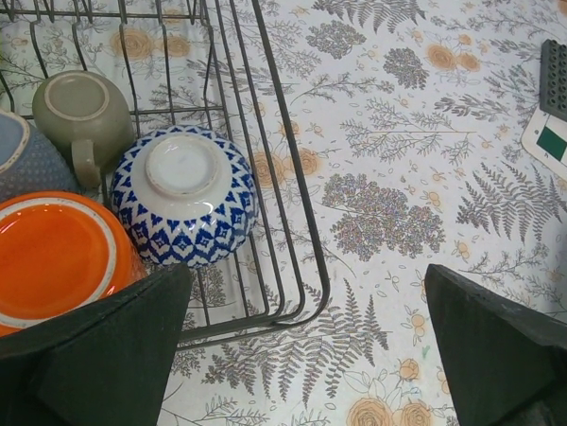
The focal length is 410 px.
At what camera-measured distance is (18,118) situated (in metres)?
0.239

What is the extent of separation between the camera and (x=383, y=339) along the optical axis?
1.141 ft

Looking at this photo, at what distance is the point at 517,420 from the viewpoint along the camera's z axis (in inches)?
3.11

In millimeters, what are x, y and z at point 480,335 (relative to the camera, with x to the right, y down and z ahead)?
(49, 30, 96)

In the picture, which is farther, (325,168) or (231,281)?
(325,168)

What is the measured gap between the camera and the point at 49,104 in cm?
28.4

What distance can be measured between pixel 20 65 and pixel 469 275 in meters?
0.461

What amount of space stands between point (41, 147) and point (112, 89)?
79 millimetres

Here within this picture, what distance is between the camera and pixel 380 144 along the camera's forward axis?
428mm

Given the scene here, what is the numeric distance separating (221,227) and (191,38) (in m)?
0.240

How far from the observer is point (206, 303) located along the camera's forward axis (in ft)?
1.085

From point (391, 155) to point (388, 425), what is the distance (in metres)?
0.257

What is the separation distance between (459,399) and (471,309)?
0.029 meters

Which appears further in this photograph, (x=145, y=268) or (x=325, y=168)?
(x=325, y=168)

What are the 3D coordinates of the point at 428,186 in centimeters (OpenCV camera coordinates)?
(15.3, -2.7, 42.0)

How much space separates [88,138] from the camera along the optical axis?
0.290 metres

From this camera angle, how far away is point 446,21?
529 mm

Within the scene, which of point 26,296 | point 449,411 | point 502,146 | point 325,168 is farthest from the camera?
point 502,146

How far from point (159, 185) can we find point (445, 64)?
0.396 metres

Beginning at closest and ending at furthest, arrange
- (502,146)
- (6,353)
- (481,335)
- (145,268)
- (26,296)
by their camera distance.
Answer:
(6,353)
(481,335)
(26,296)
(145,268)
(502,146)

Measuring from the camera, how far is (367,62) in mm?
470

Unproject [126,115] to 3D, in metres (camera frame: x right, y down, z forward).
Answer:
(-0.115, -0.071, 0.308)
